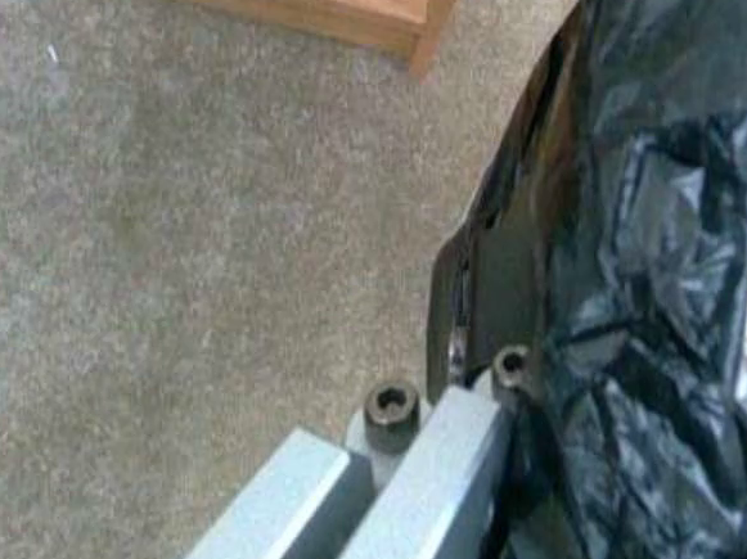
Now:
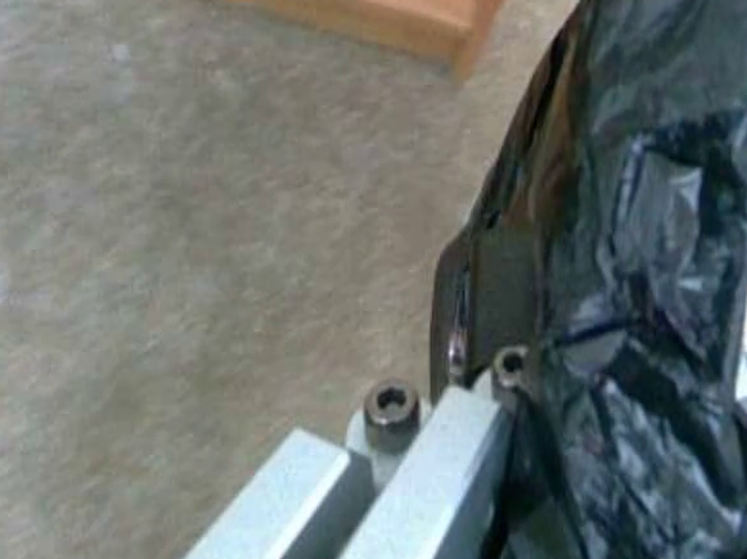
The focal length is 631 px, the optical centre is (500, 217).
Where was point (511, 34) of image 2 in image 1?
[471, 23]
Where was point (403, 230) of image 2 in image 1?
[359, 233]
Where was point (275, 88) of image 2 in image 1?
[221, 87]
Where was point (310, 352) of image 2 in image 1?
[262, 366]
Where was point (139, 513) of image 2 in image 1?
[80, 544]
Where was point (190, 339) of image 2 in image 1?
[133, 358]
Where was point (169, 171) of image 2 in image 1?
[106, 180]
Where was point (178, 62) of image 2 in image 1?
[114, 63]
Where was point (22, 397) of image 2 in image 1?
out of view
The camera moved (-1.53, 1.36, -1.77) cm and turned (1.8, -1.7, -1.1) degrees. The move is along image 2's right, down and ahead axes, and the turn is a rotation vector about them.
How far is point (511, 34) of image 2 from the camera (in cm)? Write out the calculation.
Same point in image 1: (471, 23)
Lens distortion: small, but non-square pixels can throw off triangulation
Estimated depth: about 54.2 cm
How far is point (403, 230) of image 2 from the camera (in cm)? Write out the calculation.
Same point in image 1: (359, 233)
Lens distortion: small
Without the rotation = (359, 233) rotated by (-1.8, 1.7, 1.1) degrees = (378, 250)
Parallax in x = 378 - 403 = -25 px
Pixels from centre = 378 - 500 = -122 px
Depth = (focal length * move right - pixels from centre * move ahead) / parallax = (631 * (-1.53) - (-122) * (-1.77)) / (-25) = (-965.43 - 215.94) / (-25) = -1181.37 / (-25) = 47.3 cm
